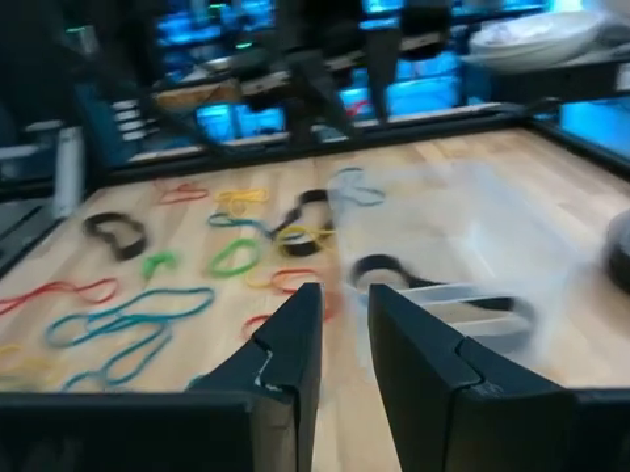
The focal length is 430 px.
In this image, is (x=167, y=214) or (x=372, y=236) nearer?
(x=372, y=236)

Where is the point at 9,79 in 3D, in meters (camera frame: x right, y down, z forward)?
(-1.651, -0.848, 2.280)

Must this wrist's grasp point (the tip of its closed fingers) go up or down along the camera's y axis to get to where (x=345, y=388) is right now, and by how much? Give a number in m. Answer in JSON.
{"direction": "down", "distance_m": 0.082}

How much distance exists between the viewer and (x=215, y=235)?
0.508 metres

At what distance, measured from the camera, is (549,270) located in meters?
0.363

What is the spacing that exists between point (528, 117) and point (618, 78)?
0.686 meters

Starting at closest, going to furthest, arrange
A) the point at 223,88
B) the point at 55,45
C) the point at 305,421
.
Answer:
the point at 305,421
the point at 55,45
the point at 223,88

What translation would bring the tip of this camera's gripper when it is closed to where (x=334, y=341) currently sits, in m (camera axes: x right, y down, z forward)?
(0.004, 0.061, 0.213)

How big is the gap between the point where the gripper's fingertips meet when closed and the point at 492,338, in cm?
22.9

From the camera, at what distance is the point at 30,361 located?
0.347 m

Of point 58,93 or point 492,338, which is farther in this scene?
point 58,93

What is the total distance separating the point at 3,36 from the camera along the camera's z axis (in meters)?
2.181

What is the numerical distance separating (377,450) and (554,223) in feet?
1.020

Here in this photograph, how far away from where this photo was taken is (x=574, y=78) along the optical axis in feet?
3.771

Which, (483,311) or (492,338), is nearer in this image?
(492,338)

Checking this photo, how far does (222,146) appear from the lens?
736mm

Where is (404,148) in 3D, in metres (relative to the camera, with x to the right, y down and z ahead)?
(0.147, -0.143, 0.702)

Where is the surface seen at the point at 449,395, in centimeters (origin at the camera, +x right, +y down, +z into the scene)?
(2.0, 2.4, 6.4)

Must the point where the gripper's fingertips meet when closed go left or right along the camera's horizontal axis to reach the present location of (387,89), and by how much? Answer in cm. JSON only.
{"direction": "right", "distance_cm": 4.8}

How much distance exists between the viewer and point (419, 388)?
0.247 feet

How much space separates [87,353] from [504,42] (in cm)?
126.9

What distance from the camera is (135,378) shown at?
1.032ft

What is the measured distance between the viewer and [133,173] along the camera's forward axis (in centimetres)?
73.5

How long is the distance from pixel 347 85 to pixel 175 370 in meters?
0.262

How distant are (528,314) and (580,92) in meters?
1.117

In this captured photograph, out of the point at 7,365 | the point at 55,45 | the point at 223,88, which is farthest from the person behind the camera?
the point at 223,88

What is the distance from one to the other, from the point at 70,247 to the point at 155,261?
14.8cm
